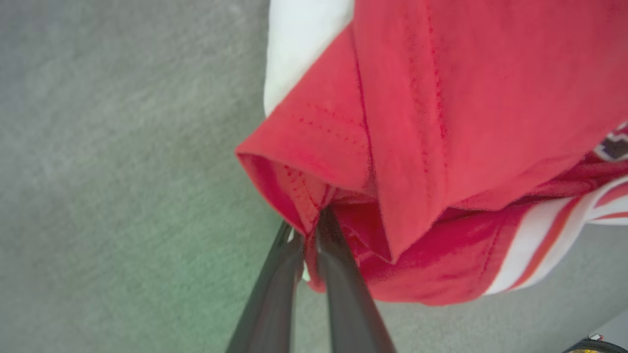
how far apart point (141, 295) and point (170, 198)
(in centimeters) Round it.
Roughly 5 cm in a straight line.
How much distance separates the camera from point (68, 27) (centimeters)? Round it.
Depth: 8 cm.
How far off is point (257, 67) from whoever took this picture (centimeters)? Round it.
Roughly 9 cm from the viewpoint.
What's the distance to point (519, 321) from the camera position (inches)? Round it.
5 in.
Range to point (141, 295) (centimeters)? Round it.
10 cm, roughly.
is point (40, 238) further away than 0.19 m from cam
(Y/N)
N
